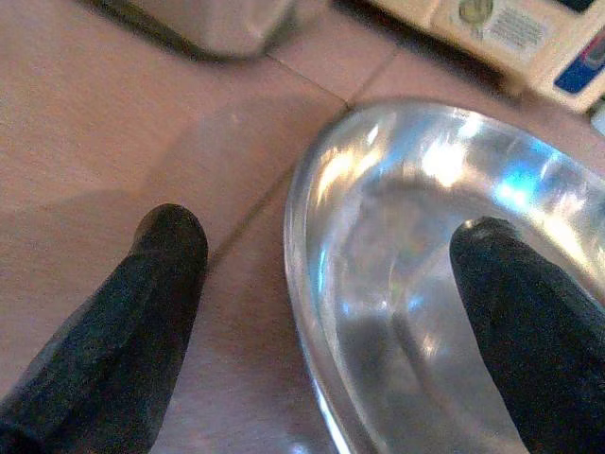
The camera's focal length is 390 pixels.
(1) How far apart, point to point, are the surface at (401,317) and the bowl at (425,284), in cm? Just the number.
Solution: 1.9
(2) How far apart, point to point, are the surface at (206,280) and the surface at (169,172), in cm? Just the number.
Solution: 4.6
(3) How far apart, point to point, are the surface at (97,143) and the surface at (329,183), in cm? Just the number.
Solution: 8.2
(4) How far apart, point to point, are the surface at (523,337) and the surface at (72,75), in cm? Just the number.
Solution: 17.4
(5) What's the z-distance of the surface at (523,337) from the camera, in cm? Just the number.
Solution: 7.1
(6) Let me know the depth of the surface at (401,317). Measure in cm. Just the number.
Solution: 11.9
